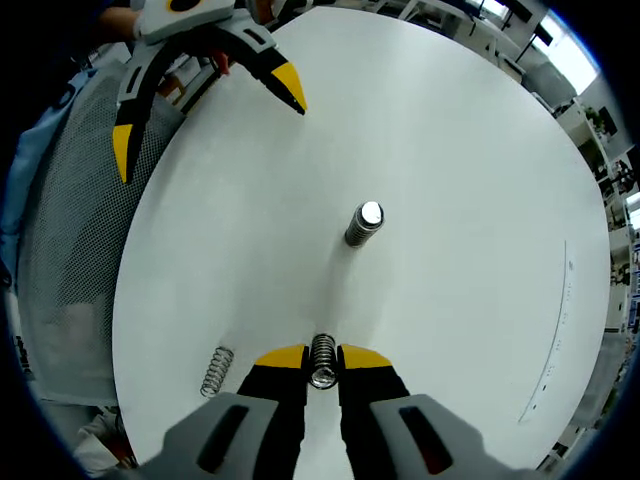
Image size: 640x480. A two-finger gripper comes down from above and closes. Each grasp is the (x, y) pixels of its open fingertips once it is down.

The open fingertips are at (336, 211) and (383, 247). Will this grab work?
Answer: Yes

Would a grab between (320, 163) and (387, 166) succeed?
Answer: No

